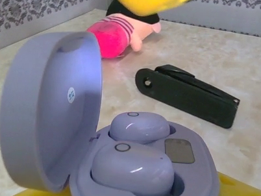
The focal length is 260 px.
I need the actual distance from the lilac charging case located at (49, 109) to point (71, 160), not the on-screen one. 0.6 in
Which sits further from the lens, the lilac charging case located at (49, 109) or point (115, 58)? point (115, 58)
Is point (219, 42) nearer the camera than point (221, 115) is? nope
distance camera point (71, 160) 3.0 in
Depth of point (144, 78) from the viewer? 15.2 in
